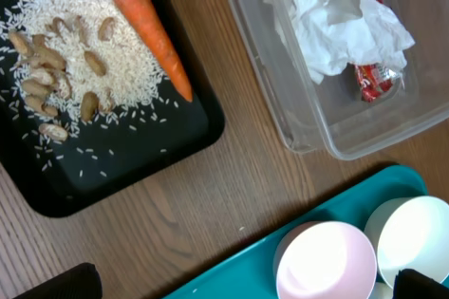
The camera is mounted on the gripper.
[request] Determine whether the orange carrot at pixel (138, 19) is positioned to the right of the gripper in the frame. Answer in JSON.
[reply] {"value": false}
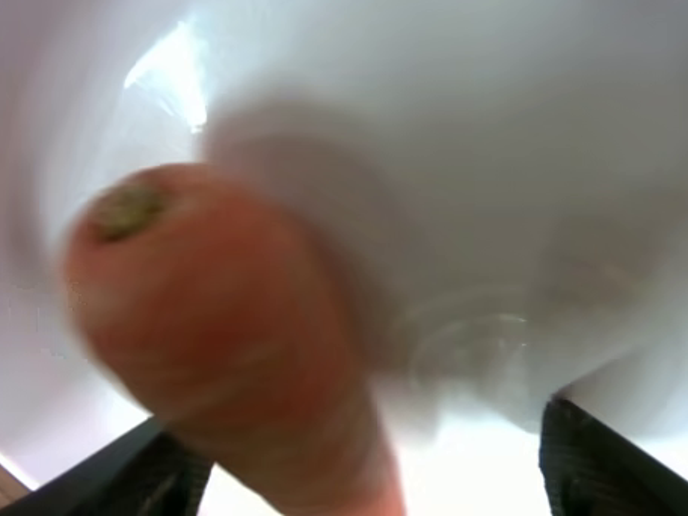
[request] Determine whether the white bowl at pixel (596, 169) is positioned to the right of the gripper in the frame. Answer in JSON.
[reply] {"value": true}
